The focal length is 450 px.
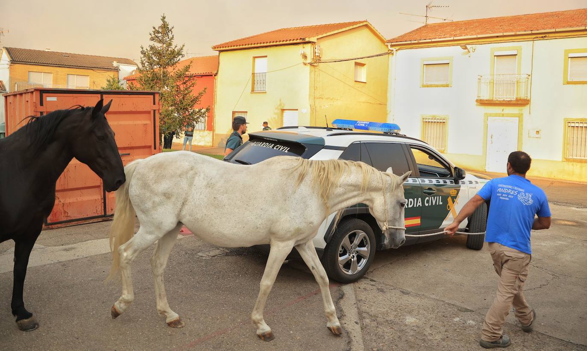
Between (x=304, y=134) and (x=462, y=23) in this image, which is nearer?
(x=304, y=134)

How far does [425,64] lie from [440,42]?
1253mm

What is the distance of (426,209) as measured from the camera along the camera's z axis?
20.2 feet

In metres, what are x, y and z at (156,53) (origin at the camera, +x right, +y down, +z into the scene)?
(-6.04, -5.37, 19.91)

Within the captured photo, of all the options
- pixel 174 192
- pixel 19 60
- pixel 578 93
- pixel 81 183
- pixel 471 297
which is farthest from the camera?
pixel 19 60

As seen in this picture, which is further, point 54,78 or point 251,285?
point 54,78

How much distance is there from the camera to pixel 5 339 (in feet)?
12.1

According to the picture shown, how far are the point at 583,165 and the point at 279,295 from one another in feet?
61.4

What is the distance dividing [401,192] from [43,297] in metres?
3.70

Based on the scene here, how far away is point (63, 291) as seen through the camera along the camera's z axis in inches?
188

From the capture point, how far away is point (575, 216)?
34.7 feet

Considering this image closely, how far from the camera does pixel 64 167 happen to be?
13.4ft

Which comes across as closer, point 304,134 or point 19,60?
point 304,134

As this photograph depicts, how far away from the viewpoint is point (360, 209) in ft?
17.7

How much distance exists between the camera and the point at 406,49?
918 inches

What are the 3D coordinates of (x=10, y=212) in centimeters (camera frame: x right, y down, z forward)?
(-231, 30, 370)

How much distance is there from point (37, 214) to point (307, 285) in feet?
9.48

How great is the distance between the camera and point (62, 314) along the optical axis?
4207mm

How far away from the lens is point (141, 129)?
844 cm

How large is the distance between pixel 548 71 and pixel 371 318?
771 inches

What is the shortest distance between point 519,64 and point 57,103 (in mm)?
19728

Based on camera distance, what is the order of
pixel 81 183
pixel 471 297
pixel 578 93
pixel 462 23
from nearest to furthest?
pixel 471 297
pixel 81 183
pixel 578 93
pixel 462 23

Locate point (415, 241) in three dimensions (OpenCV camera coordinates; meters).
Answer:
(1.64, 0.89, 6.09)
